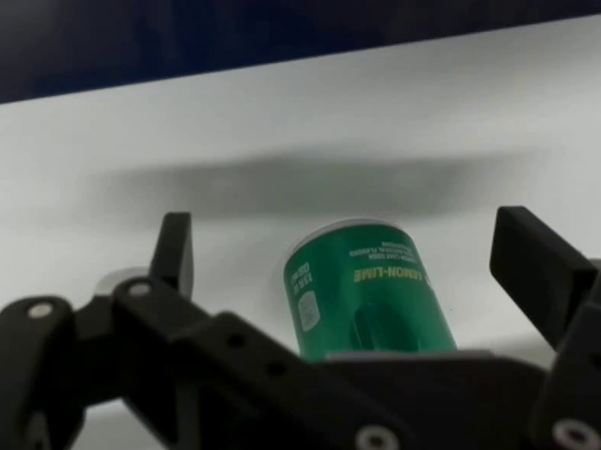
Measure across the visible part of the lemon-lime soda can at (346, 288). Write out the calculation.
True size ≈ 5.5 cm
Opposite edges: (286, 293), (430, 283)
Size in the image = √((430 − 286)² + (293 − 283)²) = 144 px
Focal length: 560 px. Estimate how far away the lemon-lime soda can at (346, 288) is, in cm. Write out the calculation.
Distance from the camera = focal length × true size ÷ size in the image = 560 × 5.5 ÷ 144 = 21.4 cm
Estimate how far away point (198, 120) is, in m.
0.18
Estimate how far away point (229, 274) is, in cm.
23.9
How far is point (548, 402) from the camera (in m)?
0.07
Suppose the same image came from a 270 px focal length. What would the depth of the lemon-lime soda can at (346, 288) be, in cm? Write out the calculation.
Distance from the camera = focal length × true size ÷ size in the image = 270 × 5.5 ÷ 144 = 10.3 cm
